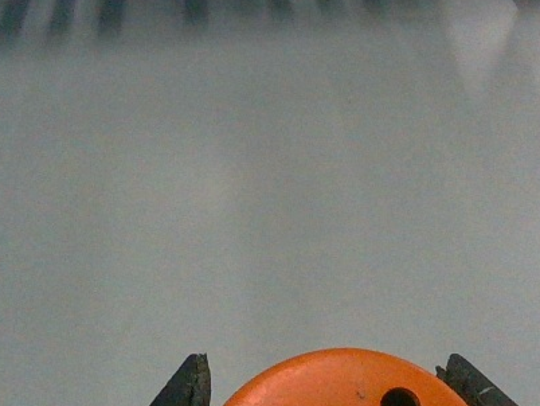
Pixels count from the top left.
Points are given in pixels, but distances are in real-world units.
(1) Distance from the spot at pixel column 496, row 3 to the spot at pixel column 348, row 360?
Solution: about 1279 millimeters
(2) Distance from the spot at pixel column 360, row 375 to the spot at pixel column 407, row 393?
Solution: about 7 millimeters
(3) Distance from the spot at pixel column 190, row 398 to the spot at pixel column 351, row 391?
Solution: about 23 millimeters
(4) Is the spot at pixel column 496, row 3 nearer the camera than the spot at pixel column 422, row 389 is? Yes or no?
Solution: no
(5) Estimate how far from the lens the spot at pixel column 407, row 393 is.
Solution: about 75 millimeters
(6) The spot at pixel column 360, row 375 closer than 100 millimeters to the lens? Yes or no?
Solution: yes
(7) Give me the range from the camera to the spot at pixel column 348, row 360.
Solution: about 78 millimeters
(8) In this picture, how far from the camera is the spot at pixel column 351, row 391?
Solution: about 74 millimeters
